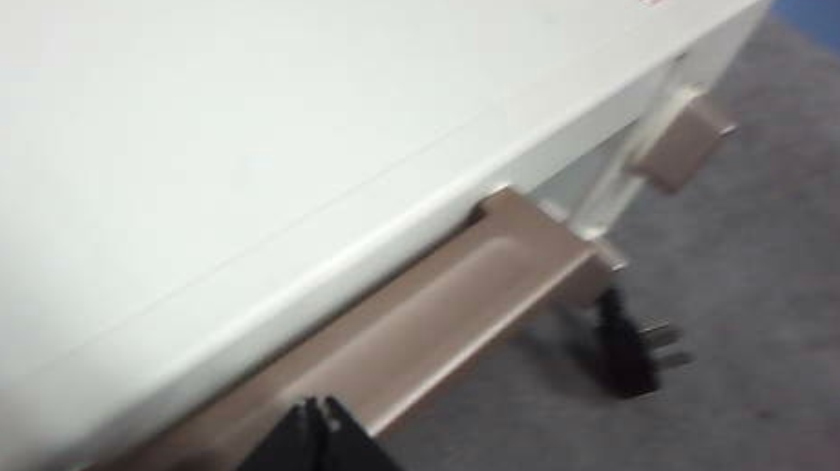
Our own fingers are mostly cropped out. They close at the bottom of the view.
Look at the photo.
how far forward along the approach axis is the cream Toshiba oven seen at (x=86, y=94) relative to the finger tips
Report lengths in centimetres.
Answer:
7.6 centimetres.
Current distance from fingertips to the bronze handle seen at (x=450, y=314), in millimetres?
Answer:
67 millimetres.
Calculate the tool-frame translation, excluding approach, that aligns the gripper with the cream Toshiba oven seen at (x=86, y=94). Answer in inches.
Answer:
Left by 2.0 inches; up by 1.6 inches.
